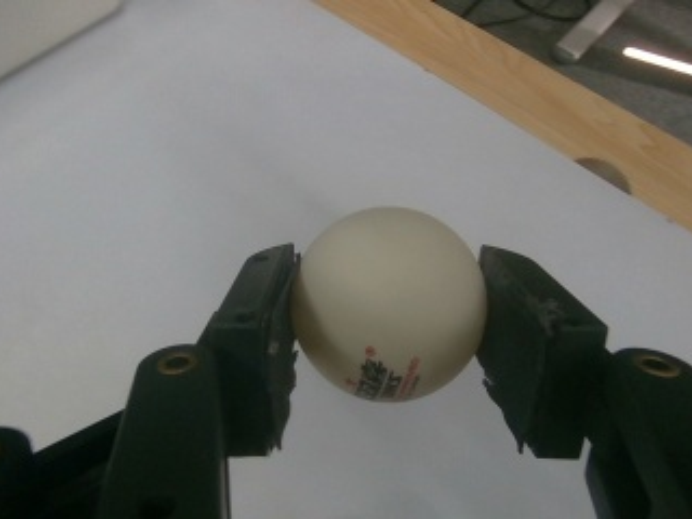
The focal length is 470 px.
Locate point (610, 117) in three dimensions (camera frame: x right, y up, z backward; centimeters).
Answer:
(21.4, 11.5, -38.2)

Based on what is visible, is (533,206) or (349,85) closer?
(533,206)

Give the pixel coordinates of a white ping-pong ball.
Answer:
[390, 303]

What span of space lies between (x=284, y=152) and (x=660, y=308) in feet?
0.844

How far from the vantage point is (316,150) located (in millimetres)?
321

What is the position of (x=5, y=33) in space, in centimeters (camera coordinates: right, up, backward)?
(-22.6, 15.0, -30.5)

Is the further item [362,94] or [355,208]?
[362,94]

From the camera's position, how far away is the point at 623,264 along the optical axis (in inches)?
11.80

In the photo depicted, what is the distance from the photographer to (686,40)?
1.353m

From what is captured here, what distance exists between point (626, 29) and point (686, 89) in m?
0.251

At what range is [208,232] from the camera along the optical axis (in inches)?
11.33

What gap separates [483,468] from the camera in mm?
241

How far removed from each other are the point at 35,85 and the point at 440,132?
290 millimetres

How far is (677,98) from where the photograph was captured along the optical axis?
125.6cm

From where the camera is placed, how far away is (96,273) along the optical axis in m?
0.271

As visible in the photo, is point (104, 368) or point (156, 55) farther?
point (156, 55)

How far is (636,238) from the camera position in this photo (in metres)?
0.309

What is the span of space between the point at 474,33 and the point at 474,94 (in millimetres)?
72
